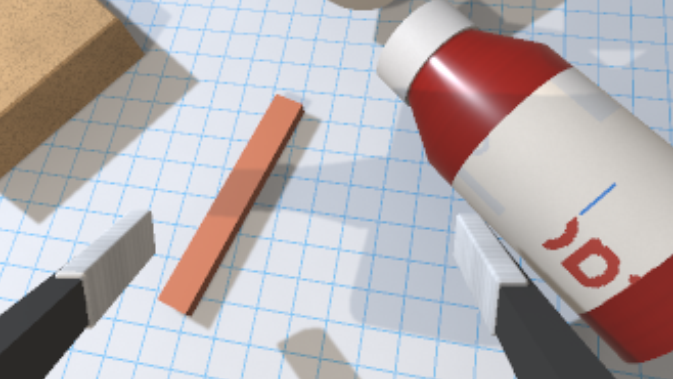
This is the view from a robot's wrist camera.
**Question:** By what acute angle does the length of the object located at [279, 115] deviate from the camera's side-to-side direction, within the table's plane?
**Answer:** 64°

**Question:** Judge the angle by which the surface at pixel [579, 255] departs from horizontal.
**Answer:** 55°

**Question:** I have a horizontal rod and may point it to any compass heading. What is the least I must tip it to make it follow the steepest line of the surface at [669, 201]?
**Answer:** 2°

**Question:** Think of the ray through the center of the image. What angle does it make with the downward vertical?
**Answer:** 21°

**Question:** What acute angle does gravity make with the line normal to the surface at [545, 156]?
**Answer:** 26°

